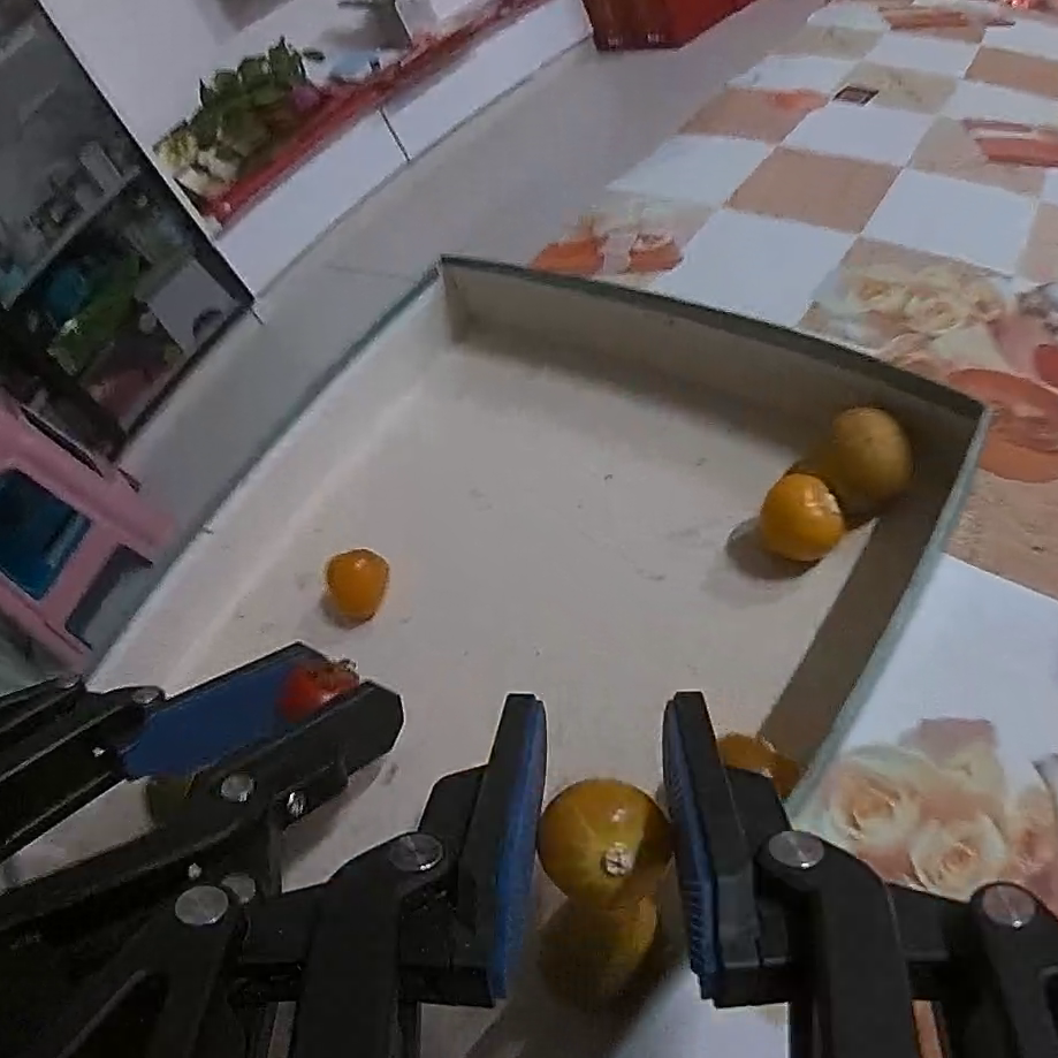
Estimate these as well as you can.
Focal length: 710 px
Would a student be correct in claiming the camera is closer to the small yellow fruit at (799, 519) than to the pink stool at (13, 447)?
yes
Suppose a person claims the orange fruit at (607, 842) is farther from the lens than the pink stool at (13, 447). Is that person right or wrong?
wrong
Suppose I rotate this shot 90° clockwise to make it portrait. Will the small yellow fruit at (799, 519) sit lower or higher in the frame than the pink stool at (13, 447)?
lower
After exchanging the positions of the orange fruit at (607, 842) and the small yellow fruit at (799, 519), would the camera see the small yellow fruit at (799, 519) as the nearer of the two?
yes
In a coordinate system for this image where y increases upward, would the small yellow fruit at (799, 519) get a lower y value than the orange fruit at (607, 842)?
no
